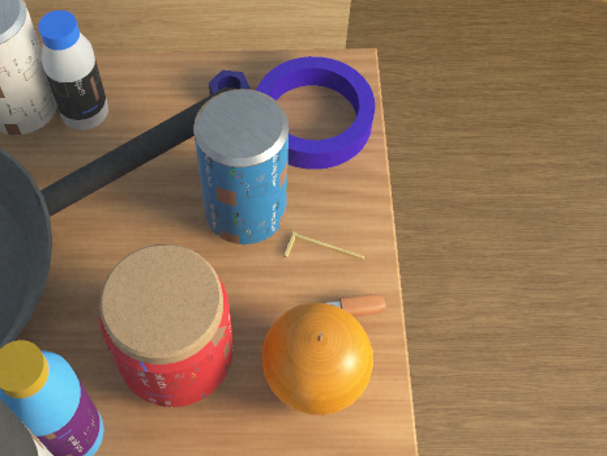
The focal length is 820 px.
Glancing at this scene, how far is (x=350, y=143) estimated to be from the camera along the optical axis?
0.679 m

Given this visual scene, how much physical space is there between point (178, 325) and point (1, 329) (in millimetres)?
177

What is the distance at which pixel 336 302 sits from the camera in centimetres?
62.6

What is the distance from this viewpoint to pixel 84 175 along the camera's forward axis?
0.623 m

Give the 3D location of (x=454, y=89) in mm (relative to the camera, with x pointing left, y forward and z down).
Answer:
(-319, 1779, -294)

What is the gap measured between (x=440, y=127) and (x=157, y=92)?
3.568 feet

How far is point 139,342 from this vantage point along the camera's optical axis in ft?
1.673

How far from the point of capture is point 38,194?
2.037 feet

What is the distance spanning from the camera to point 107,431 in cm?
58.2

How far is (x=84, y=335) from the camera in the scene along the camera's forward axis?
615 mm

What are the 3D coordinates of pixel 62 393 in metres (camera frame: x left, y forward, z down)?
(0.143, 0.483, 0.099)

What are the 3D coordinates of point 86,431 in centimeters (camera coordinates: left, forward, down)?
(14.2, 53.8, 13.4)

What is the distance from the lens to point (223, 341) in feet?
1.793

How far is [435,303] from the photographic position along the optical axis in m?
1.541
